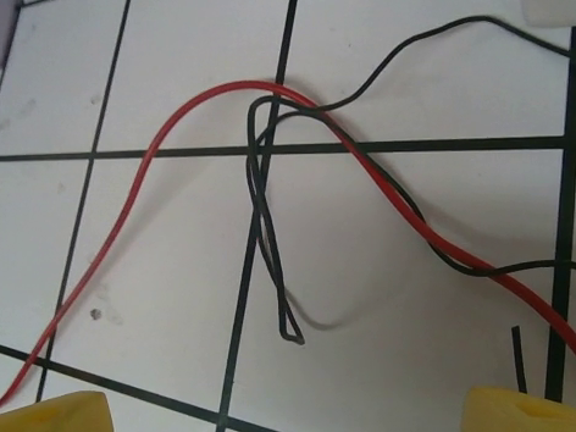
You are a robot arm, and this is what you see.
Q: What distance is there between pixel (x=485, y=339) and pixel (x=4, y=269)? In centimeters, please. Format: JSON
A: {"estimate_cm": 23.1}
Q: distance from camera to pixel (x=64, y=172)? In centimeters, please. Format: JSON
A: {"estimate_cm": 24.0}
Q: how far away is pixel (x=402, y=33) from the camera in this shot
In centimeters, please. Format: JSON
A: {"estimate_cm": 17.0}
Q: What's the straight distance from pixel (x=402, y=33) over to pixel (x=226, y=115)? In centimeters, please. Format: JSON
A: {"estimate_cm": 7.4}
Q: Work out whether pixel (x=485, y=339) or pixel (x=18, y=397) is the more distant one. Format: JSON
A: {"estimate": "pixel (x=18, y=397)"}
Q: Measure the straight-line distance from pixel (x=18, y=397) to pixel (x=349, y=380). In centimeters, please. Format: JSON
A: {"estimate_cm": 16.3}
